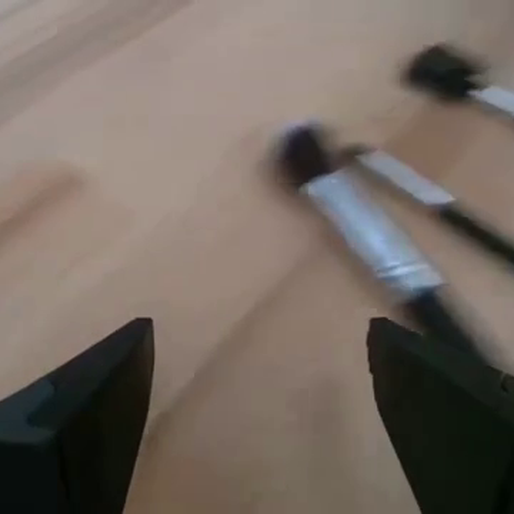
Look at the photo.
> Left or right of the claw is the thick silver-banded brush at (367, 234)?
I'm going with right.
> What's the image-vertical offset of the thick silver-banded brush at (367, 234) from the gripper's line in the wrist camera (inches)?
Jog 0.5 inches up.
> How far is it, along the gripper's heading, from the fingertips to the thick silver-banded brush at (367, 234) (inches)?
1.9 inches forward.
